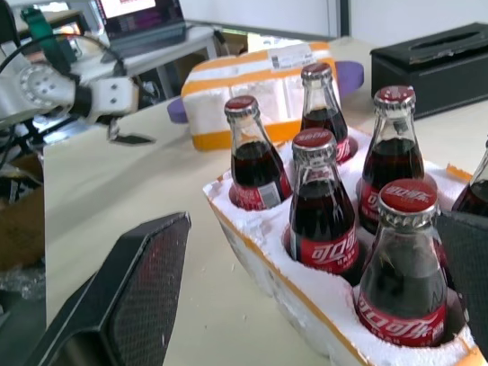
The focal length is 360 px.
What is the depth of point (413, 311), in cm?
18.3
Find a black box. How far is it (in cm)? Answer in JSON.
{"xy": [471, 64], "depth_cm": 53.2}
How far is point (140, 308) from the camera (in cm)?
6.7
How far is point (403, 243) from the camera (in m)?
0.173
